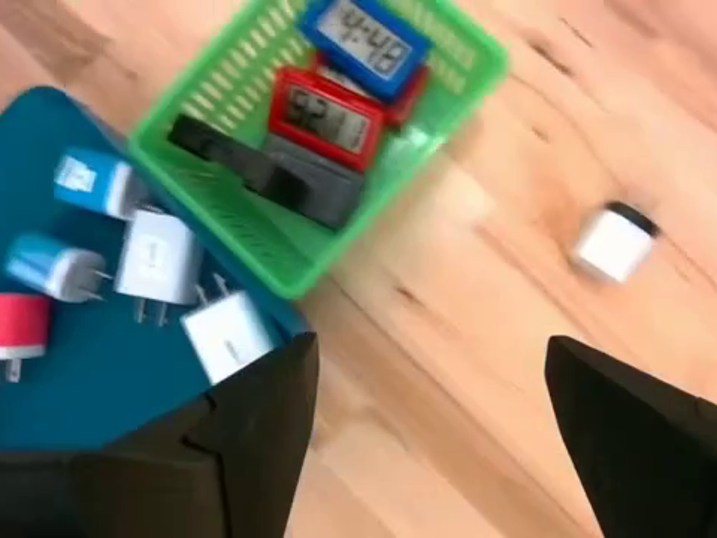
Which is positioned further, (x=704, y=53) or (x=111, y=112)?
(x=111, y=112)

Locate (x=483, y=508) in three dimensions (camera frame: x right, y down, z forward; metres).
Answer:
(0.071, 0.135, 0.269)

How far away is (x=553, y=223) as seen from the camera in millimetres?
268

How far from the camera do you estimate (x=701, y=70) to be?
0.854 feet

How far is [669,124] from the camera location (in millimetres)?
262

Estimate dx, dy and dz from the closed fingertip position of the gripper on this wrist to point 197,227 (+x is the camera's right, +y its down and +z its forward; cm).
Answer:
(-9.4, -3.9, 12.9)

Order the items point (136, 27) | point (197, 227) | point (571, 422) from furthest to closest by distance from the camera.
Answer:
point (136, 27), point (197, 227), point (571, 422)

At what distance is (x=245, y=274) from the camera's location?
0.783 feet

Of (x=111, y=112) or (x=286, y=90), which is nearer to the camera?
(x=286, y=90)

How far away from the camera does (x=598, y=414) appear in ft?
0.269

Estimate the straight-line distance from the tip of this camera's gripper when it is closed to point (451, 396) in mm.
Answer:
177

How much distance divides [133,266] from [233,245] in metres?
0.074

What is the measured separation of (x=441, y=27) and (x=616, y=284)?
0.166m

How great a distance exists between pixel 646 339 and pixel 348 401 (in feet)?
0.561

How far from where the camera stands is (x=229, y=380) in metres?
0.082

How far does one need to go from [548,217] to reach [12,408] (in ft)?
1.101

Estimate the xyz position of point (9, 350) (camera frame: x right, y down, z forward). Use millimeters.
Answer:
(-187, 44, 272)

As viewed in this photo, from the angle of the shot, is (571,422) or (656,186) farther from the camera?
(656,186)

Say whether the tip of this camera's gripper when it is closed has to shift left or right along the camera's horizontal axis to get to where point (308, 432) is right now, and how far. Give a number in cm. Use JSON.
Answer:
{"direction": "left", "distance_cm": 2.8}

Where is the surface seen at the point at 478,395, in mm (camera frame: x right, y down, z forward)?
(68, 71, 271)

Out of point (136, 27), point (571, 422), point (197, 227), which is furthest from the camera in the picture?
point (136, 27)

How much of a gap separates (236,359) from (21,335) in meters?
0.125

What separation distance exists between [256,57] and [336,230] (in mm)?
98

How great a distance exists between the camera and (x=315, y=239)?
0.281 meters

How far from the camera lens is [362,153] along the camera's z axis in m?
0.262

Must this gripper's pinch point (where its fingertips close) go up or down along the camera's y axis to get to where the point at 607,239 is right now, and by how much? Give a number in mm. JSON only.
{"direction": "up", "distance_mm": 34}

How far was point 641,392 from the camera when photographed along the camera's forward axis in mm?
74
